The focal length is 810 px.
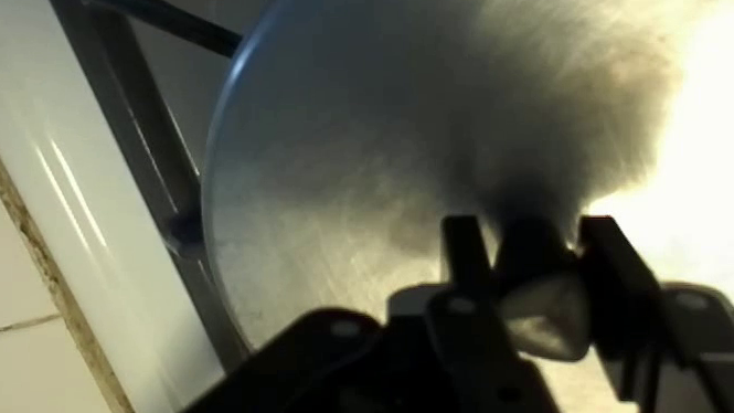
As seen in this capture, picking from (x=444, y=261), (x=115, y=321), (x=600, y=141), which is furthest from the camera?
(x=115, y=321)

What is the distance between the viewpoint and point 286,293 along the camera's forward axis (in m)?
0.204

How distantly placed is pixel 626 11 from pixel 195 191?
0.610 ft

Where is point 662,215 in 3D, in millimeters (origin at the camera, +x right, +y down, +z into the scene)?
(67, 2, 183)

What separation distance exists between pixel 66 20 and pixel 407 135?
154 millimetres

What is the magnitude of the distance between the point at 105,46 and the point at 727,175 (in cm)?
20.6

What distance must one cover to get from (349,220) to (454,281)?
5.9cm

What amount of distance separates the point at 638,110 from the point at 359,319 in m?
0.089

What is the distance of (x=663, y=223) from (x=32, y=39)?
0.710 ft

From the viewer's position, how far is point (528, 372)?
10.2 centimetres

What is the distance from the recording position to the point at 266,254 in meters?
0.202

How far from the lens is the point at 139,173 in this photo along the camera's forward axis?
302mm

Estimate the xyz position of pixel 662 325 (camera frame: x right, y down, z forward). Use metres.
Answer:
(0.044, 0.018, 0.121)

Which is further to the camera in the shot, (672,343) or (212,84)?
(212,84)

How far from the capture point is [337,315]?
4.80 inches

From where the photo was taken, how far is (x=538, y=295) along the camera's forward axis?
15.6 centimetres

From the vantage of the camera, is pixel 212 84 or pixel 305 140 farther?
pixel 212 84

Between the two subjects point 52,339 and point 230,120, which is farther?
point 52,339

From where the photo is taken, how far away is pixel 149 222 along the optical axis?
31.1cm

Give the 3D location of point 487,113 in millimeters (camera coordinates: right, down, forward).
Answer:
(27, -21, 179)

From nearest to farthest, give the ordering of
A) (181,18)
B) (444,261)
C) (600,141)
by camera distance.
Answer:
(444,261), (600,141), (181,18)

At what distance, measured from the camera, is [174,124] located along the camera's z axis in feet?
0.981

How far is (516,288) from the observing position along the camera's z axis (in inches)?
6.20
